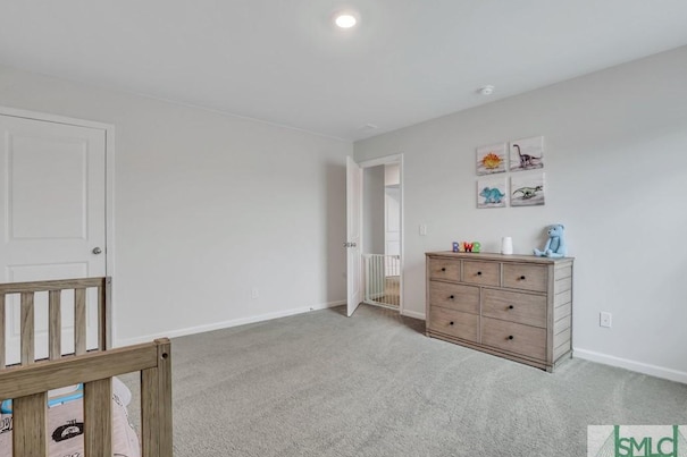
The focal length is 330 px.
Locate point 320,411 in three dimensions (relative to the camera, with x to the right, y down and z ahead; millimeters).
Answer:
(-137, 1098, 1965)

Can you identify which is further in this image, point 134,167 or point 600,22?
point 134,167

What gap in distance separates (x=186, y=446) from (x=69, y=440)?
0.73 metres

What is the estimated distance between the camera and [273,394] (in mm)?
2173

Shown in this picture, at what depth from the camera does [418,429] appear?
1.79 m

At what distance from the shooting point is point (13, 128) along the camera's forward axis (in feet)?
8.35

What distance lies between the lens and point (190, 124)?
337 cm

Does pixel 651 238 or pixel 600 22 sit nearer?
pixel 600 22

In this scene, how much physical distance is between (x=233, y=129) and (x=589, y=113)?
11.1 feet

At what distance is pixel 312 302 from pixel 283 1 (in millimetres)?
3360

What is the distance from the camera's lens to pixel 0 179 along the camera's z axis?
2.50m

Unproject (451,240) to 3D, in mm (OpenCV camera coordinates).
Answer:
(1184, 140, 3638)

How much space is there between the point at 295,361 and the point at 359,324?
1138mm

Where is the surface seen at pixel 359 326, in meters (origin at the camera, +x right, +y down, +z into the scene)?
(0.17, 1.09, 3.65)

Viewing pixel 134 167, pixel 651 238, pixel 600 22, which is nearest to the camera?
pixel 600 22

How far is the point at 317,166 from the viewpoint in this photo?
4.42 metres

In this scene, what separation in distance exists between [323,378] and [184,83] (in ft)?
8.82

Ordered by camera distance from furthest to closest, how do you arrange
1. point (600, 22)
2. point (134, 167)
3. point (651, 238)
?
point (134, 167), point (651, 238), point (600, 22)

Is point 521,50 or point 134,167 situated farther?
point 134,167

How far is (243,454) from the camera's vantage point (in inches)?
63.1

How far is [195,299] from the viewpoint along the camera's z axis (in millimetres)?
3397

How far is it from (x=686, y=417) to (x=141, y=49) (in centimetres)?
410

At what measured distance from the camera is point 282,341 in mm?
3147
